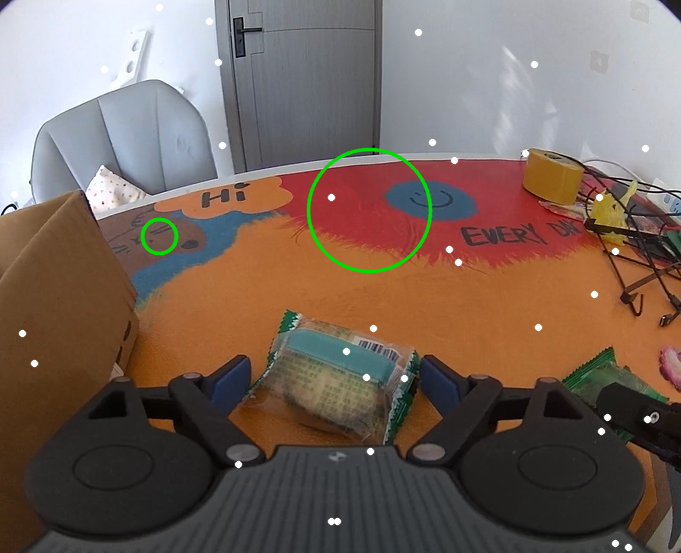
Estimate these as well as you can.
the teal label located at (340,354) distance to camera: 14.5 cm.
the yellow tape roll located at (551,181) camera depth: 30.2 cm.
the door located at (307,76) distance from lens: 143.6 cm.
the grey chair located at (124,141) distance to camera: 60.1 cm.
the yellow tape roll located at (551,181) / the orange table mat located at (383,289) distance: 27.7 cm.
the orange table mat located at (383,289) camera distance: 20.9 cm.
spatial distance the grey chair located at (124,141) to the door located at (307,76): 118.9 cm.
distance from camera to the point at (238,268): 23.0 cm.
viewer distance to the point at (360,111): 164.9 cm.
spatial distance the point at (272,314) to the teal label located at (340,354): 6.6 cm.
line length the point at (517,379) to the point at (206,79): 177.5 cm.
